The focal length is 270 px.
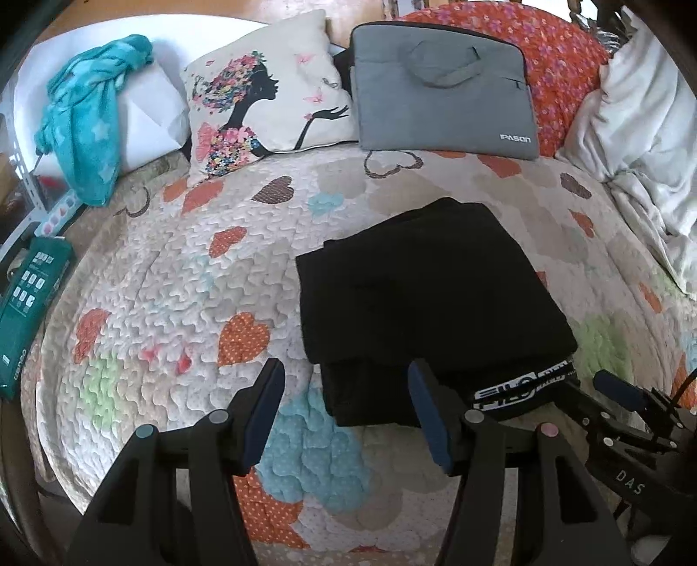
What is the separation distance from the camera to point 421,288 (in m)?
0.18

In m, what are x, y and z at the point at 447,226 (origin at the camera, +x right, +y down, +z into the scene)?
(0.089, -0.059, 0.220)

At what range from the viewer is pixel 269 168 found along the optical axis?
0.46 meters

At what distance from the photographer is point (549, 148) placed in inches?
18.61

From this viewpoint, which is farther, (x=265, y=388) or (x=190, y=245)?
(x=190, y=245)

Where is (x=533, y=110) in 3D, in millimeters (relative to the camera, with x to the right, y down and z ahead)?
(391, -383, 359)

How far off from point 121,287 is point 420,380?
0.42m

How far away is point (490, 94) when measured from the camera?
0.37 metres

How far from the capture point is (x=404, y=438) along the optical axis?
163 mm

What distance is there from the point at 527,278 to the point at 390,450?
0.17 m

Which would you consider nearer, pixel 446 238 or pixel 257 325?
pixel 446 238

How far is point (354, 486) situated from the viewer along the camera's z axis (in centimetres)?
14.8

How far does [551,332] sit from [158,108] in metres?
0.84

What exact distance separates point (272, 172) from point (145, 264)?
0.901ft

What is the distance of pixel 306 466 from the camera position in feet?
0.52

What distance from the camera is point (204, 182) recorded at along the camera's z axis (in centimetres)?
46.1

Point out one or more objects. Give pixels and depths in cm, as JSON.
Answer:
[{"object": "bed", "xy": [174, 279], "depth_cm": 30.4}, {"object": "pants", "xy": [427, 301], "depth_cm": 17.2}]

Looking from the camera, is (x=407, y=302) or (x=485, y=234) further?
(x=485, y=234)
